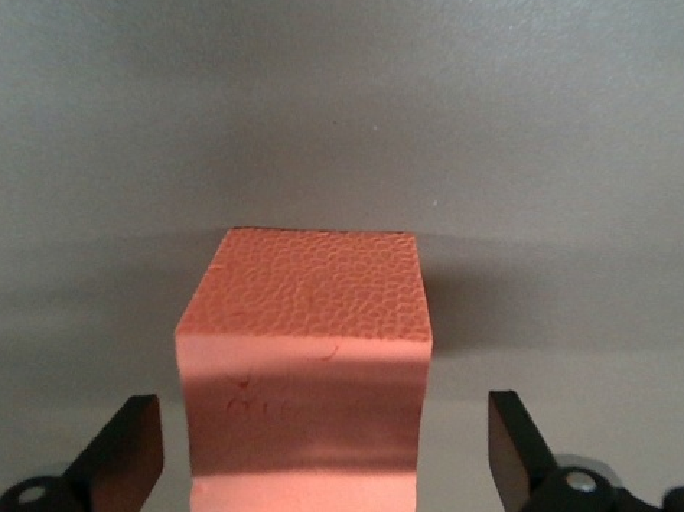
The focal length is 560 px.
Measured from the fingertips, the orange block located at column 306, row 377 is 3.4 centimeters away.
